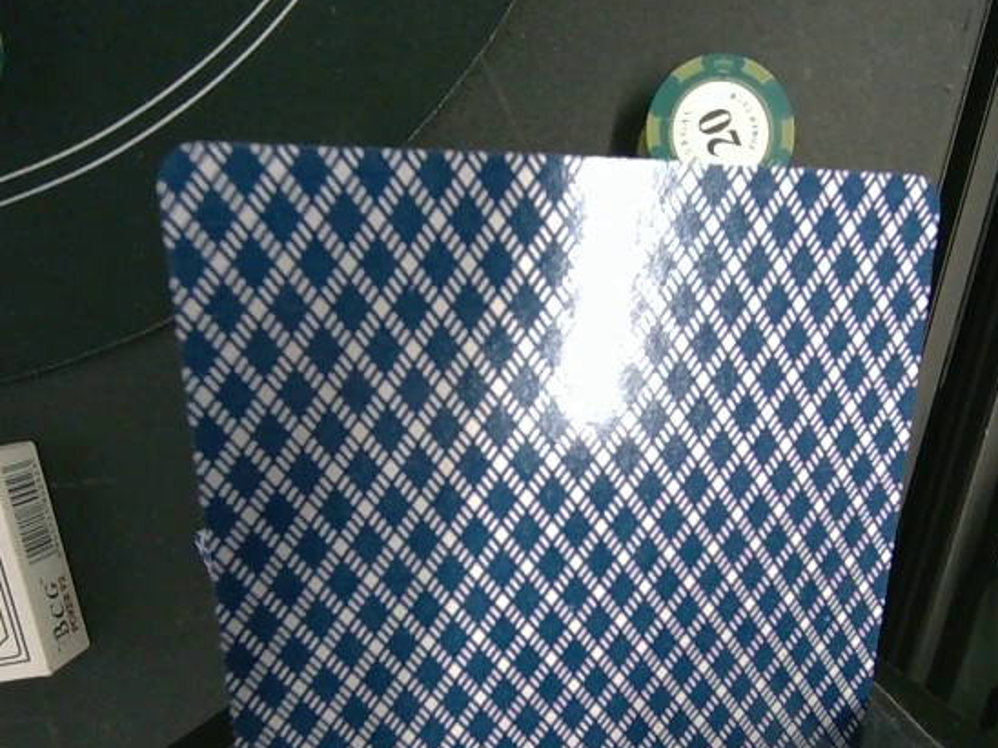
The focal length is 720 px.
How far do the fingertips need to slide left or right to match up with the green chip near [722, 111]?
[A] right 1.3 inches [B] left 1.3 inches
[A]

How far must the jaws travel forward to reach the level of the green chip near [722, 111]?
[A] 5.3 inches [B] 11.1 inches [C] 3.6 inches [D] 7.7 inches
[A]

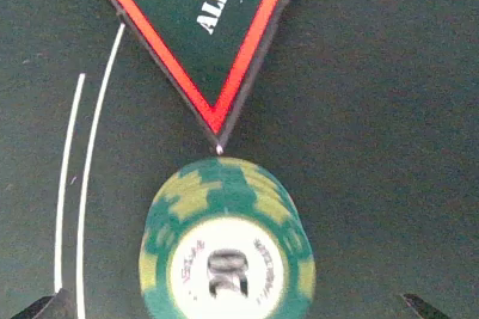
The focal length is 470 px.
How far must the jaws travel forward to reach the level of the green striped chip near [225, 258], in inches?
0.5 inches

